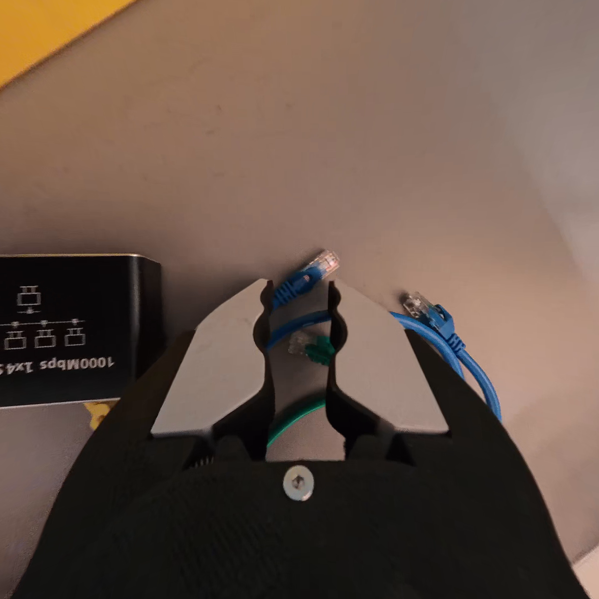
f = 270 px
[INFO] the green plug at [311, 348] z-depth: 14.7 cm
[INFO] front-most of the switch at [65, 327], the point at [49, 164]: The switch at [65, 327]
[INFO] spatial distance the green plug at [311, 348] to the switch at [65, 327]: 11.1 cm
[INFO] the point at [129, 540] depth estimate: 4.4 cm
[INFO] farther target (the point at [58, 467], the point at [556, 466]): The point at [556, 466]
